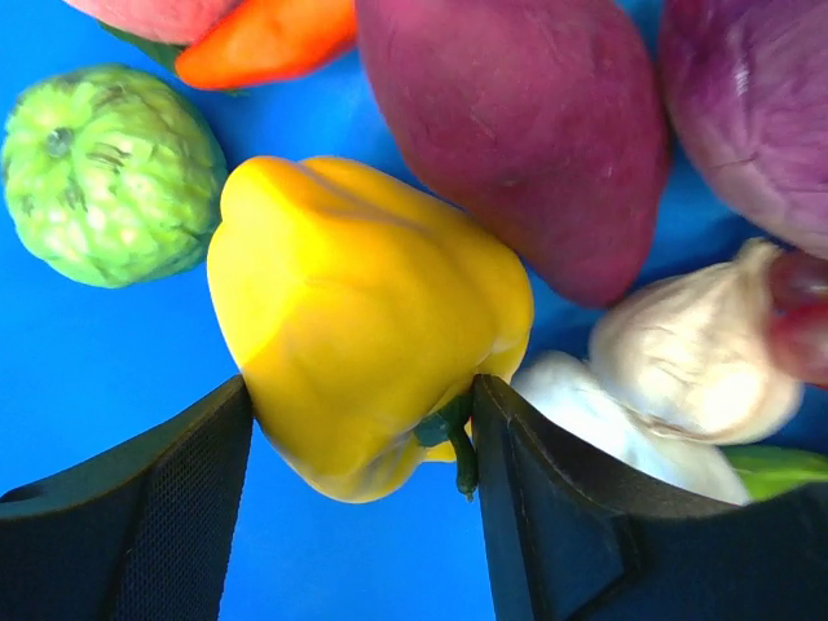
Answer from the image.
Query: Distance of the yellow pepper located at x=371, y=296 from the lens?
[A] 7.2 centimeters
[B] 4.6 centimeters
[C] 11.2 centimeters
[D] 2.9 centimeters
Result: [C] 11.2 centimeters
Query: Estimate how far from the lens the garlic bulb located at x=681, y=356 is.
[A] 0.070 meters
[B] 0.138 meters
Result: [B] 0.138 meters
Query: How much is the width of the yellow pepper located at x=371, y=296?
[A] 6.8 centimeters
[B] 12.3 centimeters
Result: [A] 6.8 centimeters
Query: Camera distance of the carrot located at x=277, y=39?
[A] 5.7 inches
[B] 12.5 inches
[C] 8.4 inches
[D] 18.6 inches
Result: [A] 5.7 inches
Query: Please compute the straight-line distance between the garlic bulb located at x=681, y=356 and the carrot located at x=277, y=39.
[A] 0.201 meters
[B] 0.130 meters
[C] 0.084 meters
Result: [B] 0.130 meters
